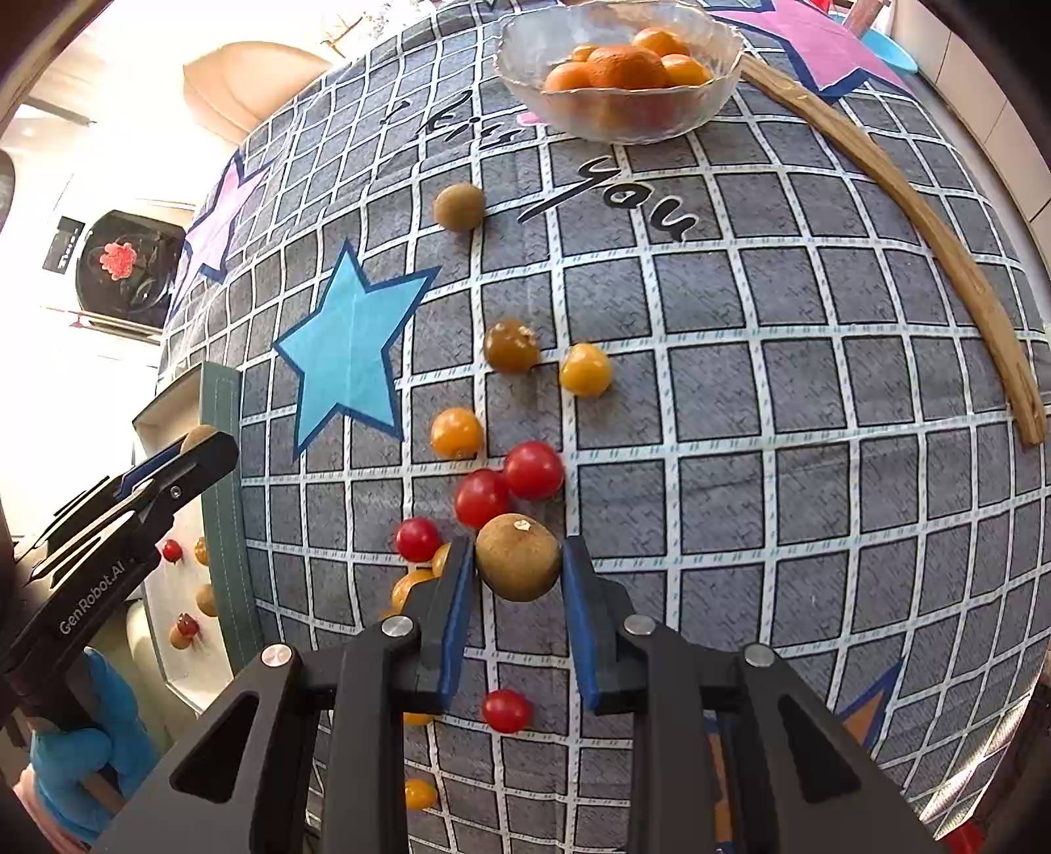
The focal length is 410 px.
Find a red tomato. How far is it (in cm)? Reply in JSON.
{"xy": [534, 472], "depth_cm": 14.7}
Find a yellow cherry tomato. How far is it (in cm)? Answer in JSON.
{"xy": [585, 375], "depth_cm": 14.8}
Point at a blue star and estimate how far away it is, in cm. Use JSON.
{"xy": [337, 351], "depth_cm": 21.3}
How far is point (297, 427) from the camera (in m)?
0.22
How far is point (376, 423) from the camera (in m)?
0.20
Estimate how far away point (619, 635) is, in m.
0.08
